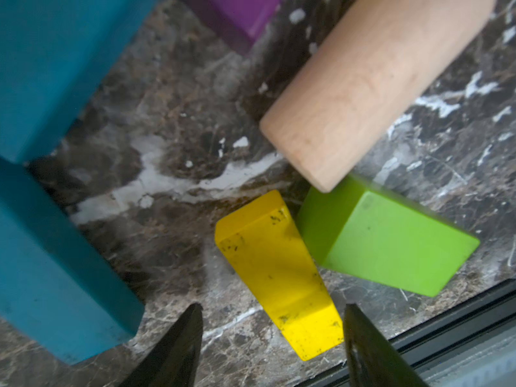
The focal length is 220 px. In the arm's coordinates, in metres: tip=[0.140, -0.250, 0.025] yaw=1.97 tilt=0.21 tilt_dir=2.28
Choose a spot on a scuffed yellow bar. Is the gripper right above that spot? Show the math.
Scuffed yellow bar: pixel (277, 268)
Going straight down, the gripper lands at: (270, 307)
Offset right in the image ~ 0.003 m
Offset up in the image ~ 0.022 m
Image right, in the arm's axes = (cos(yaw), sin(yaw)) = (cos(1.97), sin(1.97)) = (-0.389, 0.921)
Image up, in the arm's axes = (-sin(yaw), cos(yaw)) = (-0.921, -0.389)
Move = offset right * image right + offset up * image up = 0.003 * (-0.389, 0.921) + 0.022 * (-0.921, -0.389) = (-0.021, -0.006) m
Target = tip + move = (0.140, -0.250) + (-0.021, -0.006) = (0.119, -0.256) m
Distance to move = sqrt((-0.021)**2 + (-0.006)**2) = 0.022 m
Lined up (within 0.02 m)? 0.022 >= 0.02, so no
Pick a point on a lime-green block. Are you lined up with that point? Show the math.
Lime-green block: pixel (383, 247)
Going straight down, the gripper lands at: (270, 307)
Offset right in the image ~ 0.037 m
Offset up in the image ~ 0.038 m
Image right, in the arm's axes = (cos(yaw), sin(yaw)) = (cos(1.97), sin(1.97)) = (-0.389, 0.921)
Image up, in the arm's axes = (-sin(yaw), cos(yaw)) = (-0.921, -0.389)
Move = offset right * image right + offset up * image up = 0.037 * (-0.389, 0.921) + 0.038 * (-0.921, -0.389) = (-0.049, 0.019) m
Target = tip + move = (0.140, -0.250) + (-0.049, 0.019) = (0.091, -0.231) m
Distance to move = sqrt((-0.049)**2 + 0.019**2) = 0.053 m
Lined up (within 0.02 m)? 0.053 >= 0.02, so no
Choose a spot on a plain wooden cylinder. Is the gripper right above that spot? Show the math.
Plain wooden cylinder: pixel (361, 91)
Going straight down, the gripper lands at: (270, 307)
Offset right in the image ~ 0.020 m
Offset up in the image ~ 0.084 m
Image right, in the arm's axes = (cos(yaw), sin(yaw)) = (cos(1.97), sin(1.97)) = (-0.389, 0.921)
Image up, in the arm's axes = (-sin(yaw), cos(yaw)) = (-0.921, -0.389)
Move = offset right * image right + offset up * image up = 0.020 * (-0.389, 0.921) + 0.084 * (-0.921, -0.389) = (-0.085, -0.014) m
Target = tip + move = (0.140, -0.250) + (-0.085, -0.014) = (0.055, -0.264) m
Distance to move = sqrt((-0.085)**2 + (-0.014)**2) = 0.086 m
Lined up (within 0.02 m)? 0.086 >= 0.02, so no
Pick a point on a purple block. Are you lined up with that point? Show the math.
Purple block: pixel (236, 16)
Going straight down, the gripper lands at: (270, 307)
Offset right in the image ~ -0.009 m
Offset up in the image ~ 0.097 m
Image right, in the arm's axes = (cos(yaw), sin(yaw)) = (cos(1.97), sin(1.97)) = (-0.389, 0.921)
Image up, in the arm's axes = (-sin(yaw), cos(yaw)) = (-0.921, -0.389)
Move = offset right * image right + offset up * image up = -0.009 * (-0.389, 0.921) + 0.097 * (-0.921, -0.389) = (-0.086, -0.046) m
Target = tip + move = (0.140, -0.250) + (-0.086, -0.046) = (0.054, -0.296) m
Distance to move = sqrt((-0.086)**2 + (-0.046)**2) = 0.098 m
Lined up (within 0.02 m)? 0.098 >= 0.02, so no
